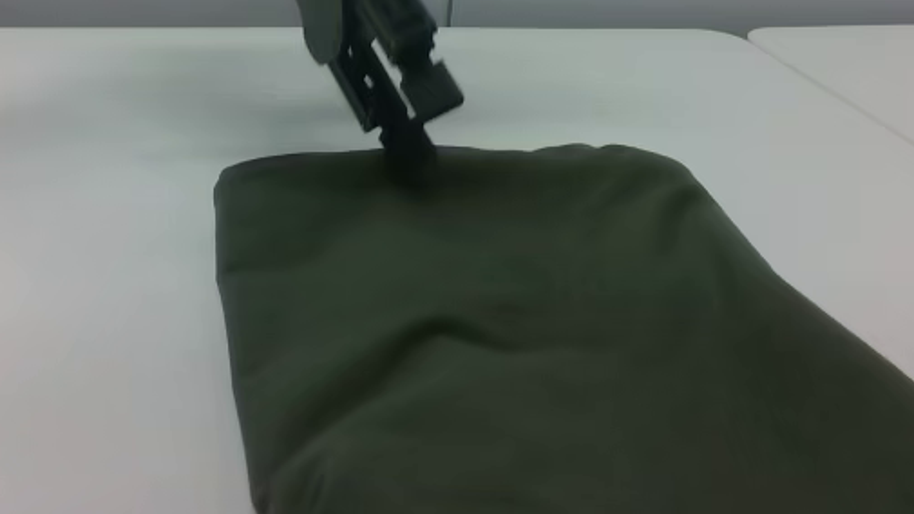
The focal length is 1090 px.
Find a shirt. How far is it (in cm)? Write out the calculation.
Location: (545, 335)
Edge pixels: (227, 338), (856, 338)
Span in the image = 856 - 227 = 629 px
Real span ≈ 23.8 cm
Distance = focal length × real span / span in the image = 1090 × 23.8 / 629 = 41.2 cm
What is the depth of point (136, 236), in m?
0.483
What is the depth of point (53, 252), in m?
0.465
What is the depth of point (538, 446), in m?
0.355
